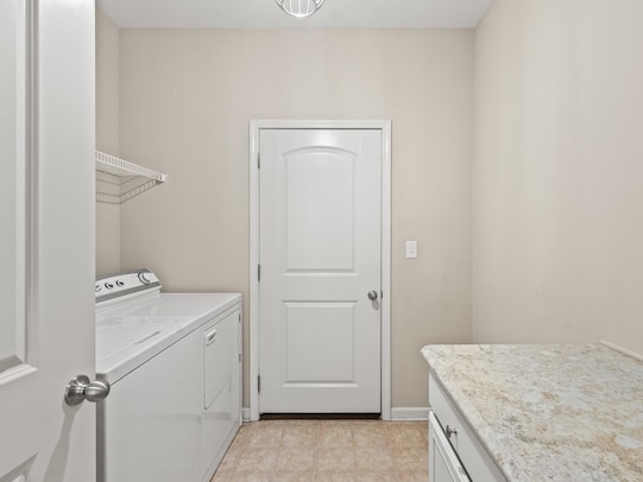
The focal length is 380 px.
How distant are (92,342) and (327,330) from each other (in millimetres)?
1883

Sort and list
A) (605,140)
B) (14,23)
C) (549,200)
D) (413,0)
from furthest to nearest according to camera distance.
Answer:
(413,0) → (549,200) → (605,140) → (14,23)

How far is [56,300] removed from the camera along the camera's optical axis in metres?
0.72

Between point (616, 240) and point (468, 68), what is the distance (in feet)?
5.82

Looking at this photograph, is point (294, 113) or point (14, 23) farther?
point (294, 113)

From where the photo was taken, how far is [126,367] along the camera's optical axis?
4.03ft

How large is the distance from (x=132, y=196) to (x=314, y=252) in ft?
4.13

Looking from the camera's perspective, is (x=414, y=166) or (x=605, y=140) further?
(x=414, y=166)

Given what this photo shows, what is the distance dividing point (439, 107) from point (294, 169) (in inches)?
41.8

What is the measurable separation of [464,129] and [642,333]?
178 centimetres

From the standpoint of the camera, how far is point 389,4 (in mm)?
2281

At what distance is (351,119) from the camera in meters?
2.57

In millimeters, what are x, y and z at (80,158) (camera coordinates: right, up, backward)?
(-481, 166, -797)

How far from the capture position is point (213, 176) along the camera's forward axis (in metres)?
2.62

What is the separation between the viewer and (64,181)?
0.74 m

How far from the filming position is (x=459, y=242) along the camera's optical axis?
8.40 ft

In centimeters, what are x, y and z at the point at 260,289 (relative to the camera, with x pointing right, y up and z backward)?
(-40, -32, -262)

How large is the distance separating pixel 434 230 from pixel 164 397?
1852mm

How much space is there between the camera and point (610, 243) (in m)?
1.21

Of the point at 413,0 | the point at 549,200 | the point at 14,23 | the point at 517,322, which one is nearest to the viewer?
the point at 14,23

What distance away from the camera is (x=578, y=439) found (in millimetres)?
659

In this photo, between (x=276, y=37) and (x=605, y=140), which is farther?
(x=276, y=37)

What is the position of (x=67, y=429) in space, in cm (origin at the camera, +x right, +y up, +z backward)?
(-48, -36, -76)
